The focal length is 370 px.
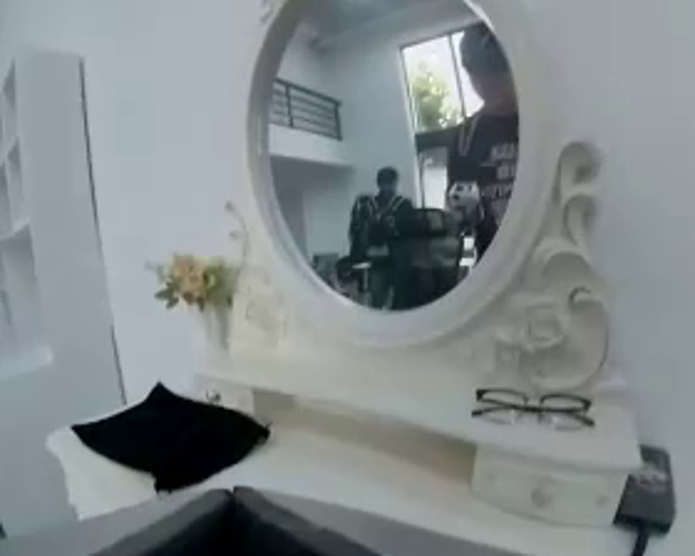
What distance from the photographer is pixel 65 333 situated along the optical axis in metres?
1.017

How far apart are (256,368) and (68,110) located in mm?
1165

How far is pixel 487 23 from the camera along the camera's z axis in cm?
47.1

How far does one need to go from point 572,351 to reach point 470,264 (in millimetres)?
177

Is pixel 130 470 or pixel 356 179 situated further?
pixel 356 179

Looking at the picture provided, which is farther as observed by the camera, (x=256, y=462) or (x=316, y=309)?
(x=316, y=309)

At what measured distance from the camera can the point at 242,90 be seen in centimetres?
66.6

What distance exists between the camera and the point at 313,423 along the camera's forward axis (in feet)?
2.024

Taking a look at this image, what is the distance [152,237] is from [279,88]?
0.536m

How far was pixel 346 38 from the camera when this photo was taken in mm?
586

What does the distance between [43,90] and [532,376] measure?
155.1 centimetres

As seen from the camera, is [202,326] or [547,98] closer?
[547,98]

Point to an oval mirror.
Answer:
(405, 140)

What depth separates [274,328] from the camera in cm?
72.2

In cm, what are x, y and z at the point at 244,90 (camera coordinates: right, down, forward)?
(-17.9, -36.2, 66.2)

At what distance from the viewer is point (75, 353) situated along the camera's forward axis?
1041 millimetres

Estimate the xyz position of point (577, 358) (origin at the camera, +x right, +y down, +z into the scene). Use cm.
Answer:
(29.4, 9.5, 46.2)

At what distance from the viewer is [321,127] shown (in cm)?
64.3
